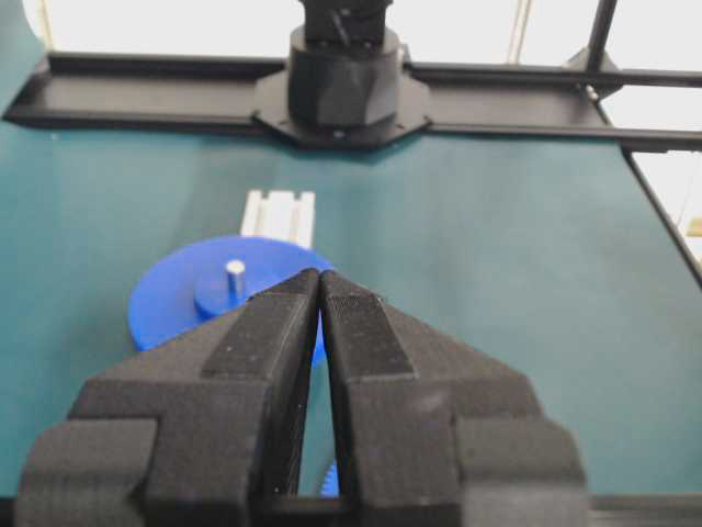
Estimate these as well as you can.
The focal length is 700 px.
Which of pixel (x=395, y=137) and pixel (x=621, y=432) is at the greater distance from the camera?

pixel (x=395, y=137)

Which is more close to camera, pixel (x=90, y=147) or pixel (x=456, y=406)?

pixel (x=456, y=406)

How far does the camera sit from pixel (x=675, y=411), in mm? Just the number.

456

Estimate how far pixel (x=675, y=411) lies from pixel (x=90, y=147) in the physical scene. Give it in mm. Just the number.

610

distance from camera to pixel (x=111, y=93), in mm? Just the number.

857

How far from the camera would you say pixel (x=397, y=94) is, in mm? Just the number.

792

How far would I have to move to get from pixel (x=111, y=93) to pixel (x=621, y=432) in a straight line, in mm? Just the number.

693

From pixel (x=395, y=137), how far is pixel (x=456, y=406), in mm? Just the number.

688

